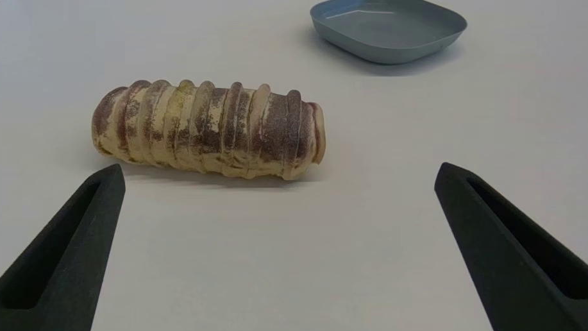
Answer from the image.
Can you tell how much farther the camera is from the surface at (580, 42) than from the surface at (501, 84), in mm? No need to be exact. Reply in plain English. The surface at (580, 42) is farther by 86mm.
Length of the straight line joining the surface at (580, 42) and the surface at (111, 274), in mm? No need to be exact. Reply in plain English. Around 545mm, point to point.
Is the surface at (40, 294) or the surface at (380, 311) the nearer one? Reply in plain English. Looks like the surface at (40, 294).
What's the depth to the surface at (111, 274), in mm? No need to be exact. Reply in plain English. It's roughly 220mm from the lens.
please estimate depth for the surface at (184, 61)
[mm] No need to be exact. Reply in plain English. The camera is 431mm from the surface at (184, 61).
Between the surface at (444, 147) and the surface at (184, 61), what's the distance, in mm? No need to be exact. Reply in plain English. I get 267mm.
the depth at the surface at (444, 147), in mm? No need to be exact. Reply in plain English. Looks like 334mm.
